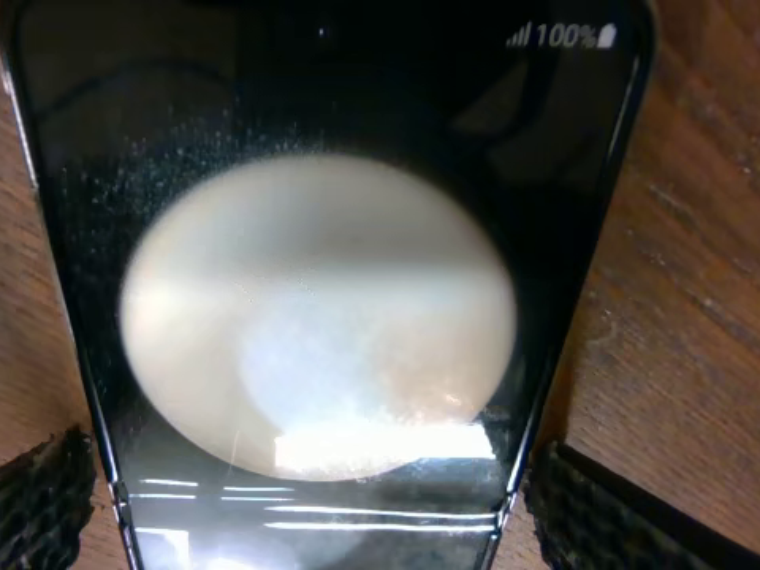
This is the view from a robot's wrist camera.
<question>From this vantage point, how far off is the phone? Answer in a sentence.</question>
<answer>By my estimate, the phone is 0.063 metres from the camera.</answer>
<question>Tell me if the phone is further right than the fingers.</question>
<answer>Yes</answer>
